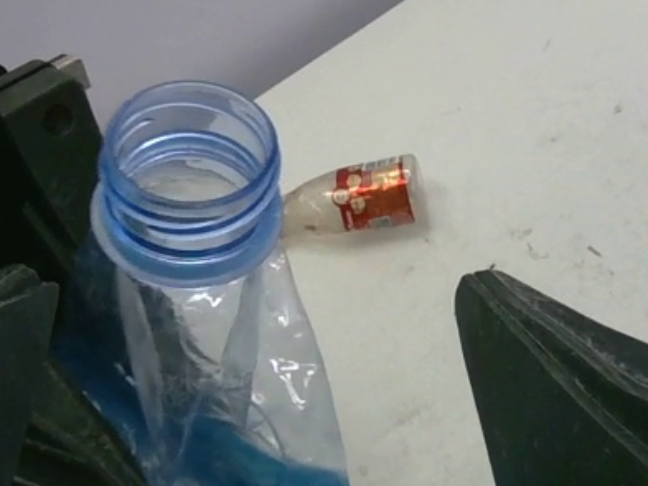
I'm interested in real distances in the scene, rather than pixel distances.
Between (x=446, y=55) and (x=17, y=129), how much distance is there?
0.624 metres

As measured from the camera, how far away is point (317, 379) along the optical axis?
6.35 inches

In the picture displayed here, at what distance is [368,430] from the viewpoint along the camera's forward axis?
494 mm

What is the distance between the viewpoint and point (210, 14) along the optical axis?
0.735 metres

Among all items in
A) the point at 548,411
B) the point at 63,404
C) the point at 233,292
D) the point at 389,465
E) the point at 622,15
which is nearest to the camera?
the point at 548,411

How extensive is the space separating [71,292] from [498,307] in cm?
10.4

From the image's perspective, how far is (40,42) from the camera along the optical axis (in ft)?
2.125

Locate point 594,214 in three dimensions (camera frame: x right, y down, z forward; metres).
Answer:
(0.203, -0.022, 0.558)

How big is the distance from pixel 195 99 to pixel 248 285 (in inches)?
1.59

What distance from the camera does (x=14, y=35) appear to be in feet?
2.070

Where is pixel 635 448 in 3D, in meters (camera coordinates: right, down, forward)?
(0.035, 0.023, 0.084)

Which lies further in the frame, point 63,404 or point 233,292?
point 63,404

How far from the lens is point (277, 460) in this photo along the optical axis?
0.521 ft

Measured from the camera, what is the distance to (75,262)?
0.175m

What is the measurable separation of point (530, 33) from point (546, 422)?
0.675 meters

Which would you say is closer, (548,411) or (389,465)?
(548,411)

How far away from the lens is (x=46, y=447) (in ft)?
0.555

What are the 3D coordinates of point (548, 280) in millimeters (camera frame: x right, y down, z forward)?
(160, 26, 532)

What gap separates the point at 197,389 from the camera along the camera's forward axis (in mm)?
149

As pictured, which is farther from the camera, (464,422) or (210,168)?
(464,422)

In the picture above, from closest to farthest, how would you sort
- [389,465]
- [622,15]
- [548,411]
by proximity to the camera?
1. [548,411]
2. [389,465]
3. [622,15]

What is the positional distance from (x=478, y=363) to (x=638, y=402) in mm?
56

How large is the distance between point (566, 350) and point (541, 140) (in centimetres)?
55.0
